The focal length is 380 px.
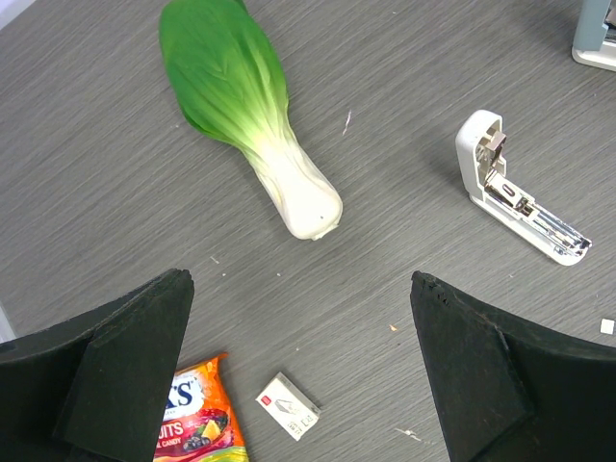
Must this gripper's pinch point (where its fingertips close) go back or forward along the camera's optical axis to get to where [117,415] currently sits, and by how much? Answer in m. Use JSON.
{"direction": "back", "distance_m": 0.059}

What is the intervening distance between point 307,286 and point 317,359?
6.9cm

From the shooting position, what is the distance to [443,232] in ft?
1.117

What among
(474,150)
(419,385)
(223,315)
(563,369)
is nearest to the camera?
(563,369)

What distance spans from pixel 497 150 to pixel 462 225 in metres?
0.099

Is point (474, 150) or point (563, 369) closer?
point (563, 369)

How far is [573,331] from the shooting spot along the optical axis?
319 millimetres

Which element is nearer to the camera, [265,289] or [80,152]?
[265,289]

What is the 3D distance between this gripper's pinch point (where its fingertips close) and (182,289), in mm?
44

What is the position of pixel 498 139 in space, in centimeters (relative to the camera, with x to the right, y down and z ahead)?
(12.2, -6.1, 24.2)

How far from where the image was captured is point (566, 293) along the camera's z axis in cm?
32.1

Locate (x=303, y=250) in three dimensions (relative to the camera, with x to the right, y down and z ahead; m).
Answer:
(-0.005, 0.017, 0.362)

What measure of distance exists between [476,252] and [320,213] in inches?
5.76

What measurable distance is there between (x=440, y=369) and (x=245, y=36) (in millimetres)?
304

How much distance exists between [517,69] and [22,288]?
0.552 m

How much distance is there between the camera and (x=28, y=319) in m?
0.413

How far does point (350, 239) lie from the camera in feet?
1.163

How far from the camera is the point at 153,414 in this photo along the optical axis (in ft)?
0.368

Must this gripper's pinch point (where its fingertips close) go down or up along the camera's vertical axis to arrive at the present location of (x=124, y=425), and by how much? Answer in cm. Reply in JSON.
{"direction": "down", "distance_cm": 3.0}

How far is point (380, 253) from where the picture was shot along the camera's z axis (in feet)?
1.146

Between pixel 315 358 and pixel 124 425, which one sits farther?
pixel 315 358

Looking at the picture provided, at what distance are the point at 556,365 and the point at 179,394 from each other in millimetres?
350

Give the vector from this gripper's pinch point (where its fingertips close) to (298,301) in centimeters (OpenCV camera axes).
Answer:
(-0.6, 4.7, 21.2)

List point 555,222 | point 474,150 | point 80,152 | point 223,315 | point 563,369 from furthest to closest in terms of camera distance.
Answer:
point 80,152 → point 223,315 → point 555,222 → point 474,150 → point 563,369

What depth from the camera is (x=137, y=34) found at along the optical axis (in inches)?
15.87

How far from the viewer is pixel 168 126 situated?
1.286ft

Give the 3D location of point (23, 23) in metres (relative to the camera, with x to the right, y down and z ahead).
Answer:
(-0.327, -0.240, 0.430)
